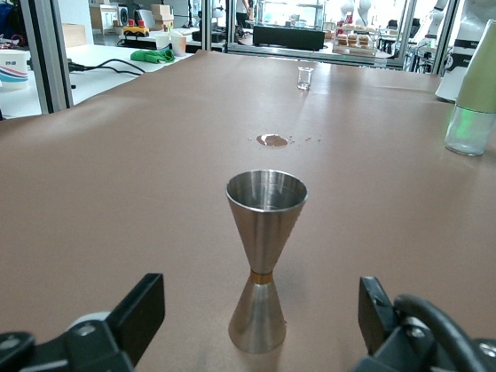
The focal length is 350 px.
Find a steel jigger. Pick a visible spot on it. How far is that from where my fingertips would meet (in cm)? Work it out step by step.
Where the fingertips would meet: at (261, 294), depth ≈ 16.4 cm
Steel jigger: at (265, 258), depth ≈ 20.8 cm
Ahead = object depth − fingertip depth = 20.8 − 16.4 = 4.4 cm
Right of the fingertips ≈ 0.0 cm
Down from the fingertips ≈ -0.5 cm
Straight-line distance = √(ahead² + right² + down²) = √(4.4² + 0.0² + (-0.5)²) = 4.4 cm
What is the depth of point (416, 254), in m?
0.347
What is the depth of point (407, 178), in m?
0.522
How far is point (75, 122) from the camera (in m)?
0.604
